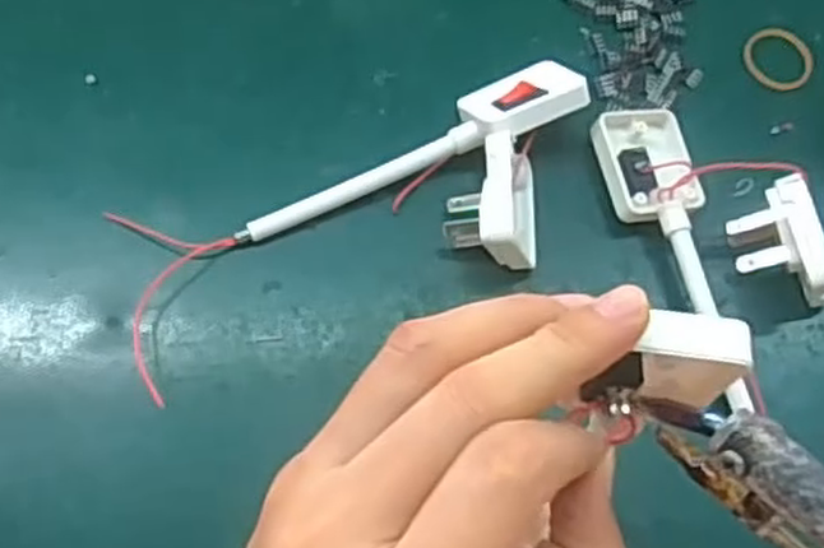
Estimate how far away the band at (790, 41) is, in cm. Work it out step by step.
Edges: (741, 59), (814, 59)
Real size ≈ 3.3 cm
Size in pixels = 814 − 741 = 73 px
Focal length ≈ 940 px
Depth = focal length × real size ÷ size in pixels = 940 × 3.3 ÷ 73 = 42.5 cm
